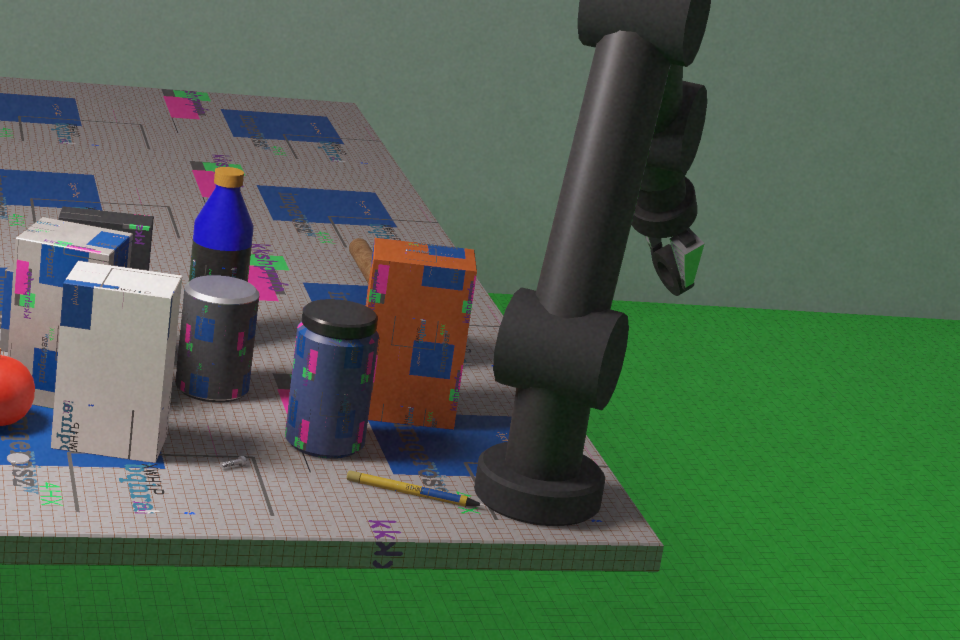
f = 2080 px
depth at the can at [217, 338] ... 2.0m
true distance the jar at [332, 378] to the box at [115, 361] ... 0.2m
distance from camera to the box at [115, 361] ... 1.9m
distance from the can at [217, 338] to the surface at [694, 145] ... 0.5m
depth to the jar at [332, 378] ... 1.9m
